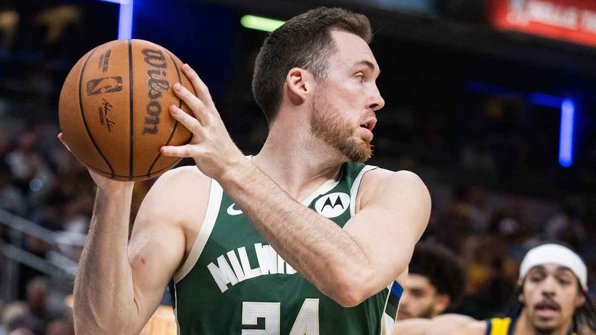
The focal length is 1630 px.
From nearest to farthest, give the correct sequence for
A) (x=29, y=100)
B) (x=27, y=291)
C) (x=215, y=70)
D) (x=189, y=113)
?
(x=189, y=113), (x=27, y=291), (x=29, y=100), (x=215, y=70)

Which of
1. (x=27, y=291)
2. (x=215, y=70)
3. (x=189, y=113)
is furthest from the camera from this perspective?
(x=215, y=70)

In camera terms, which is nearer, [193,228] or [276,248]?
[276,248]

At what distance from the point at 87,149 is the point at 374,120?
1.38 meters

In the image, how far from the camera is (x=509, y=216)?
943 inches

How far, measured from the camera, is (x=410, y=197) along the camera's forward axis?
500 centimetres

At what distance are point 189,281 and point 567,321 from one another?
5215 millimetres

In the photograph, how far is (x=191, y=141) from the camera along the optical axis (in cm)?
410

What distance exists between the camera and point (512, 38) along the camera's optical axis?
1962cm

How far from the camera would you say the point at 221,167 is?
4074mm

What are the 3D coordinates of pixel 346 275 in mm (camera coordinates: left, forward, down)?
(-125, 4156, 275)

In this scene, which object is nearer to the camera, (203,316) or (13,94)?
(203,316)

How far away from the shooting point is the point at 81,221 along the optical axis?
16.3 m

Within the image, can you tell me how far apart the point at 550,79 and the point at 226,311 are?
25.0 m

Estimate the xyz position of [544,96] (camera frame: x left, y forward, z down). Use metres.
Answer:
(-4.47, 29.58, -1.30)

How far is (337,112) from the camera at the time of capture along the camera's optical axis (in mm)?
5266

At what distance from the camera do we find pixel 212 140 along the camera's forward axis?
404 centimetres

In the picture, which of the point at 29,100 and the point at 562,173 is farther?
the point at 562,173

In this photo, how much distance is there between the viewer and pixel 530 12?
61.0 ft

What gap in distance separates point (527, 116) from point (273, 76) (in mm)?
23848

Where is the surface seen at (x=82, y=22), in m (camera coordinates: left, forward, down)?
(3.07, 23.22, -2.07)

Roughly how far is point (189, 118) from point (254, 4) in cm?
1405

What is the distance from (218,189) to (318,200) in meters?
0.33
